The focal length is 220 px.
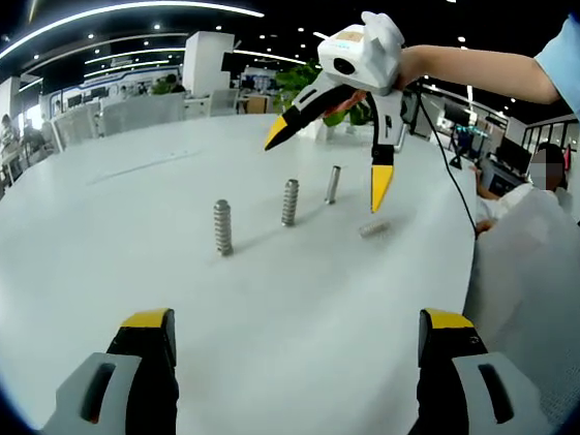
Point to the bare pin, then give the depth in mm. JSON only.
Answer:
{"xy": [333, 184], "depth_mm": 315}

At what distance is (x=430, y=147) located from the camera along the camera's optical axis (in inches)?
46.50

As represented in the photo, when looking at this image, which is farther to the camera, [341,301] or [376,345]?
[341,301]

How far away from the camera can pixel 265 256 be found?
0.222m

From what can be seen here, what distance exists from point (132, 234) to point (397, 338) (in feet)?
1.008

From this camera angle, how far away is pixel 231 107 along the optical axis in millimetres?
3024

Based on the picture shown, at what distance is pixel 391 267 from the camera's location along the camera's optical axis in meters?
0.224

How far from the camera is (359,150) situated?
67.9cm

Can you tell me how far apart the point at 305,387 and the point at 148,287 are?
0.158m

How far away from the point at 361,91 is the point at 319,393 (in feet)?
1.028

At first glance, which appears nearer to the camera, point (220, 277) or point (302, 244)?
point (220, 277)

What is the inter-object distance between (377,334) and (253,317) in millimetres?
103

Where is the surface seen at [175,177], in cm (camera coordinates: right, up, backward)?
(-21.6, 7.6, -36.6)

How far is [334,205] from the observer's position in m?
0.331

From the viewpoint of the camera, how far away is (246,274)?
199mm

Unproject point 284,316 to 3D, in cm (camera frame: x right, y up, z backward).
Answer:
(-0.4, -8.0, -16.4)

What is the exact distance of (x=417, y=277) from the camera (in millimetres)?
211

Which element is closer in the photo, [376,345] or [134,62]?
[376,345]
